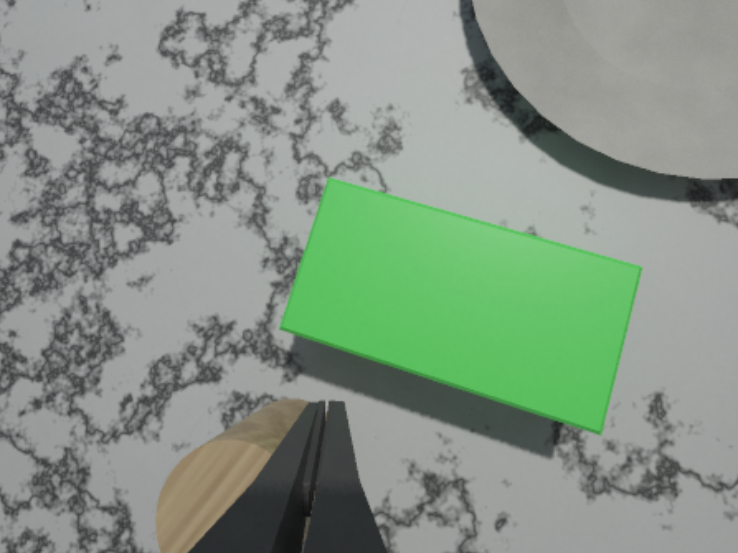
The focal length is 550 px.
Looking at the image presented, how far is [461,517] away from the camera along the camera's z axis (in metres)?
0.249

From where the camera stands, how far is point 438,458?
251 mm

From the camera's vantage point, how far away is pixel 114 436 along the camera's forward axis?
0.890 feet

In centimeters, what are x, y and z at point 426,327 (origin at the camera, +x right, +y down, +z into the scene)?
(2.2, 1.8, 20.4)

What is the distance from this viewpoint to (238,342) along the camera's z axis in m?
0.265

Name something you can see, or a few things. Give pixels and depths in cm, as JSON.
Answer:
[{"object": "block", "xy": [464, 302], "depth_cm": 20.3}]

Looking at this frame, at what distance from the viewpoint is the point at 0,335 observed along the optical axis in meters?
0.281

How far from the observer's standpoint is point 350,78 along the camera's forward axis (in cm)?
26.2

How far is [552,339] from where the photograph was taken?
0.650 ft

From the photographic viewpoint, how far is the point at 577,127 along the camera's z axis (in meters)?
0.230

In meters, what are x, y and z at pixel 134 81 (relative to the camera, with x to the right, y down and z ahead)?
(-0.121, -0.101, 0.277)
